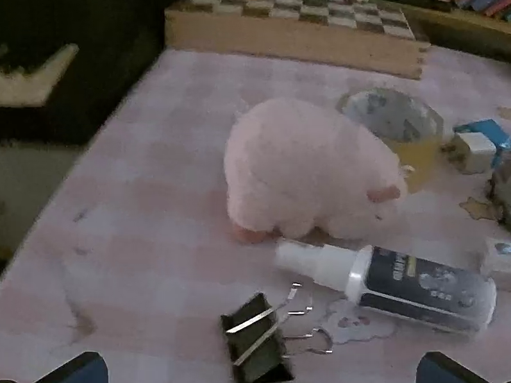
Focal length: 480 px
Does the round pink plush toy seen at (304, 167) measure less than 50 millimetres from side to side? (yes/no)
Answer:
No
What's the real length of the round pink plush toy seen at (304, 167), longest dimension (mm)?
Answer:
98 millimetres
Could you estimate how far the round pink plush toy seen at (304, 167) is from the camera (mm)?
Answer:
255 millimetres
